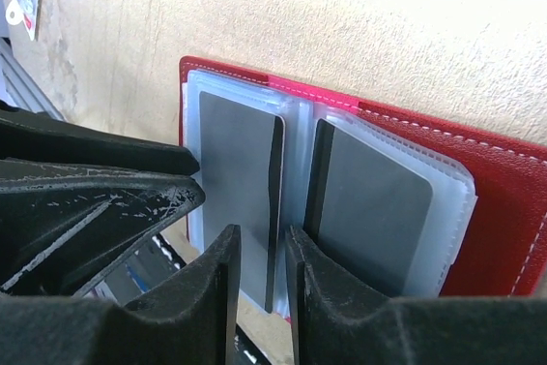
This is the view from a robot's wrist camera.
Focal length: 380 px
Is the fingertip distance to the red card holder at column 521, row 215 shorter than 0.2 m? Yes.
On which side, left or right, of the fingers is the grey credit card at column 368, row 203? Right.
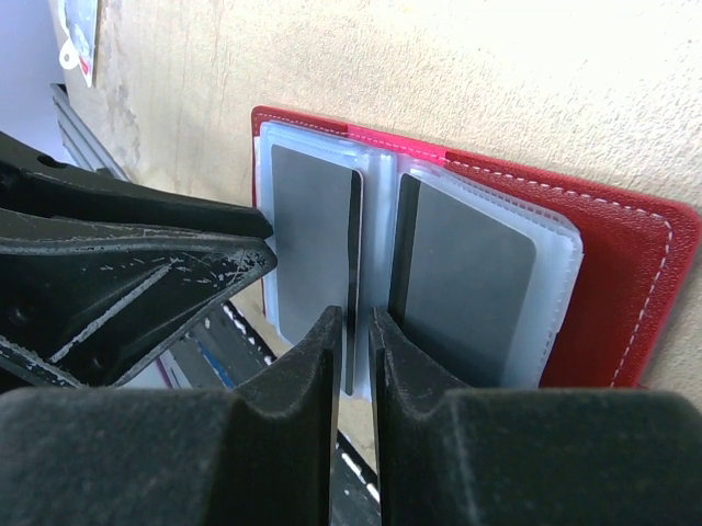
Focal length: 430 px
Is the fingertip distance to the grey credit card at column 462, row 265 shorter than 0.022 m? No.
On which side, left or right, of the fingers is the red card holder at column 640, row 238? Right.
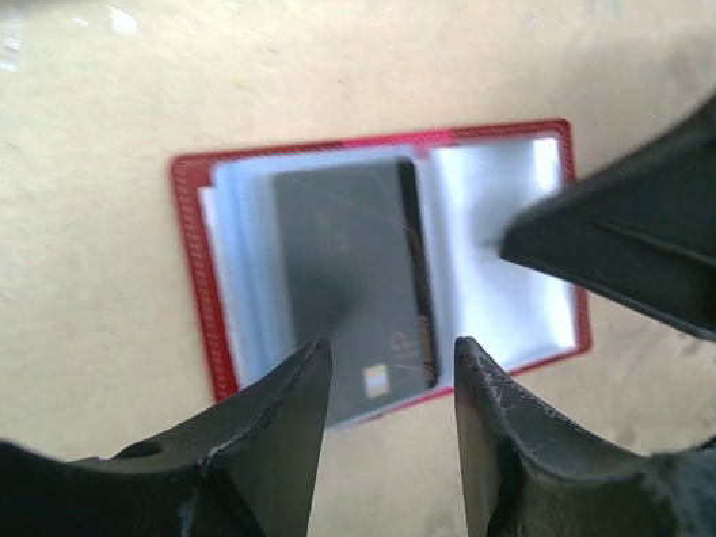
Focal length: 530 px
Is the fingertip distance to the black card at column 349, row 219 shorter than 0.03 m? No.
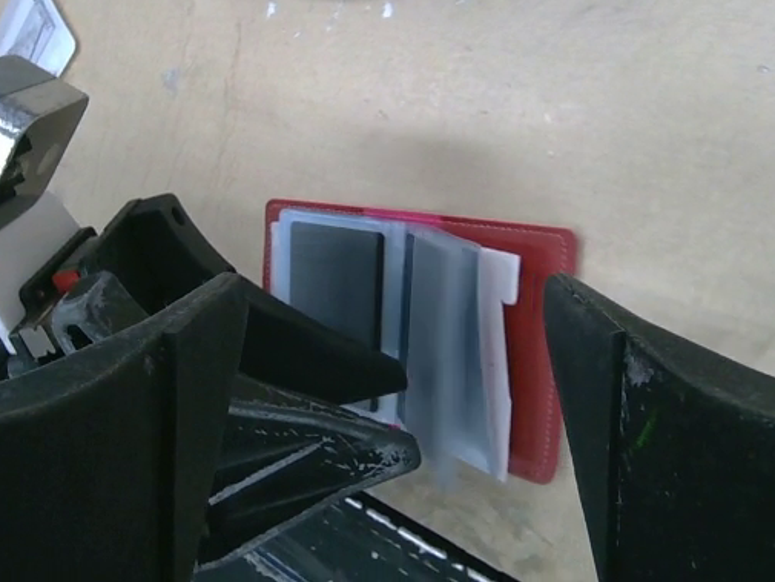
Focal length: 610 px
Is the fingertip distance to the red card holder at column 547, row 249 shorter than 0.046 m? No.
